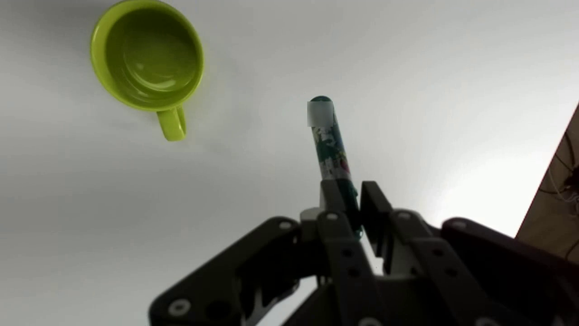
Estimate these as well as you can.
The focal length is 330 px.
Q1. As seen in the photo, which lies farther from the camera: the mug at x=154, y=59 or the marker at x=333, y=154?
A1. the mug

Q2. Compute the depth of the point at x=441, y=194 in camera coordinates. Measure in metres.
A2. 0.501 m

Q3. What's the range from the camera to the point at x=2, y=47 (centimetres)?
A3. 31.8 cm

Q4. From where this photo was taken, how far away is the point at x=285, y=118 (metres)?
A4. 0.406 m

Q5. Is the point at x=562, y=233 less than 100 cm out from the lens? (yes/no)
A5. no

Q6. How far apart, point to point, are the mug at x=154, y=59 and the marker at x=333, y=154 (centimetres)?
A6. 25.1 cm

